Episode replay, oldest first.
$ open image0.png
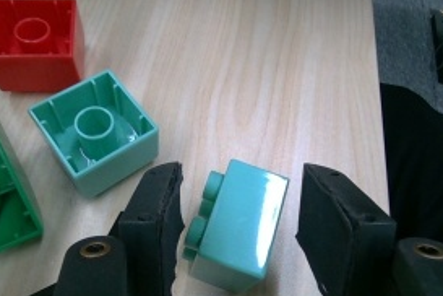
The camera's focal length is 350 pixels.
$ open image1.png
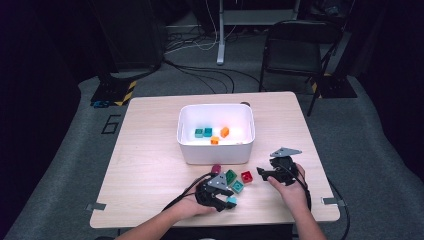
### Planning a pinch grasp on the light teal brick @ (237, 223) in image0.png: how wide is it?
around 2.4 cm

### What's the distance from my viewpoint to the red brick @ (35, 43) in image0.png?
around 13.1 cm

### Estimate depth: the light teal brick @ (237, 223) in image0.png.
around 10.0 cm

